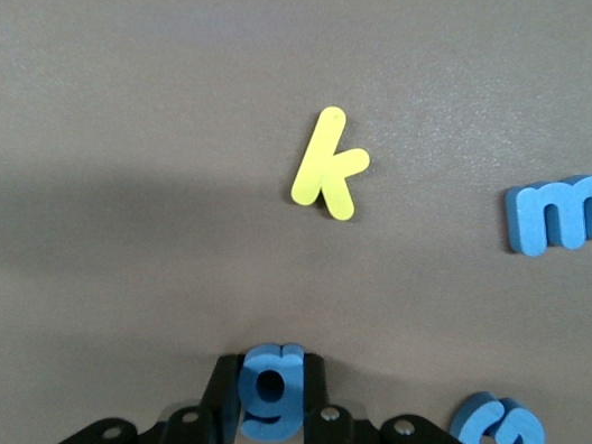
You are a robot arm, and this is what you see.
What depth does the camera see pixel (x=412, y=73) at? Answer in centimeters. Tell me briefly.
Roughly 14.8 centimeters.
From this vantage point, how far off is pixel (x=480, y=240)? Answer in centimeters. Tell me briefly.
Pixel (x=480, y=240) sits about 15.5 centimeters away.
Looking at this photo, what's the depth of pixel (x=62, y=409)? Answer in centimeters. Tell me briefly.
Its depth is about 16.0 centimeters.
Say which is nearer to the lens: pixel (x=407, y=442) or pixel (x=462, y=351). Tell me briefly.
The closer one is pixel (x=407, y=442).
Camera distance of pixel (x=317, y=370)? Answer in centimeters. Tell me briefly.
The depth is 14.4 centimeters.
